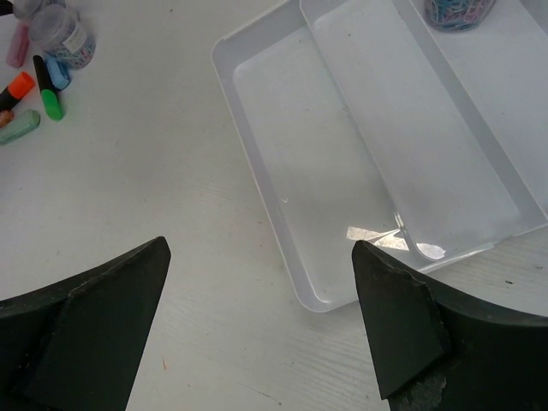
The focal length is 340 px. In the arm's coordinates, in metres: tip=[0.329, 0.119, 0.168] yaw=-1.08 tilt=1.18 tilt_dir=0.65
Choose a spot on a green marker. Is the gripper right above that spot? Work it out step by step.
Green marker: at (54, 110)
Spot straight below the gripper: (330, 272)
Offset right in the picture: about -0.351 m
Offset up in the picture: about 0.215 m
Picture right, in the arm's axes = (cos(yaw), sin(yaw)) = (cos(-1.08), sin(-1.08)) = (0.471, -0.882)
Picture up, in the arm's axes = (-sin(yaw), cos(yaw)) = (0.882, 0.471)
Move = offset right * picture right + offset up * picture up = -0.351 * (0.471, -0.882) + 0.215 * (0.882, 0.471) = (0.024, 0.411) m
Target = tip + move = (0.329, 0.119) + (0.024, 0.411) = (0.353, 0.530) m
Distance to move = sqrt(0.024^2 + 0.411^2) = 0.412 m
Lined up (within 0.02 m)? 0.412 >= 0.02, so no
